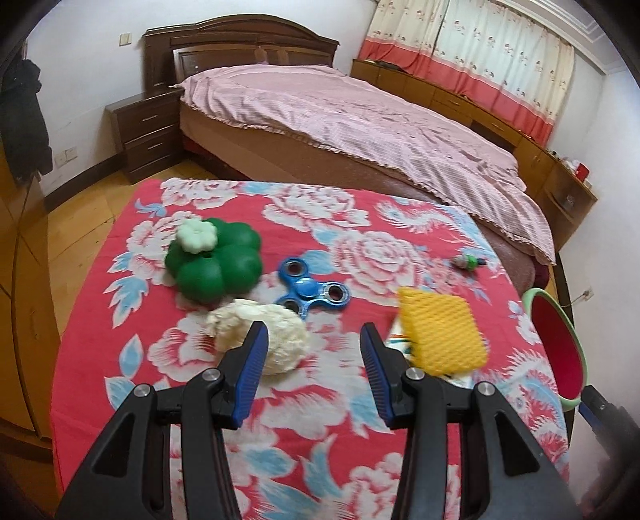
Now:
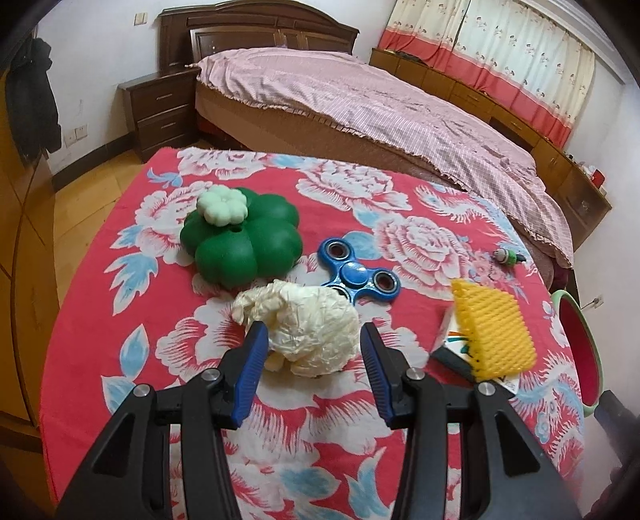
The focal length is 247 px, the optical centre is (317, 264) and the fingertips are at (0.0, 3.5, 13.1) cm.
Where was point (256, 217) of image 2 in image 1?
[224, 244]
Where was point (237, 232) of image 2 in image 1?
[208, 257]
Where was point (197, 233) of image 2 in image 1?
[177, 259]
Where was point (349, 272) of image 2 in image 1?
[303, 287]
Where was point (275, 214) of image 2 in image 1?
[240, 241]
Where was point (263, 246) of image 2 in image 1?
[229, 268]
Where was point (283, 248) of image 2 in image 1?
[246, 269]
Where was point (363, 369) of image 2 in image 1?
[314, 367]
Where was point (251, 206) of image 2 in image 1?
[220, 234]
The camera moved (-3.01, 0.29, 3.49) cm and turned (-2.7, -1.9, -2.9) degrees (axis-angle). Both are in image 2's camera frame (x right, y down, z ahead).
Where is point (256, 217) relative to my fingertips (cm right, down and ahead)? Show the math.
Match in image 1: (224, 244)
Lens distortion: too large to triangulate
Estimated depth ≈ 17.7 cm
Right of the camera ≈ -4.5 cm
Down from the camera ≈ -3.5 cm
From the fingertips = (right, down, depth) - fingertips = (-4.5, -3.5, 17.7) - (0.0, 3.5, 13.1) = (-4.5, -7.0, 4.6) cm
Between the fingers? no
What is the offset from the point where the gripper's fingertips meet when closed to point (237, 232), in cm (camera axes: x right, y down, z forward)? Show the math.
Match in image 1: (208, 257)
Lens distortion: too large to triangulate
Estimated depth ≈ 16.9 cm
Right of the camera ≈ -5.7 cm
Down from the camera ≈ -2.3 cm
From the fingertips = (right, down, depth) - fingertips = (-5.7, -2.3, 16.9) - (0.0, 3.5, 13.1) = (-5.7, -5.8, 3.8) cm
Between the fingers? no
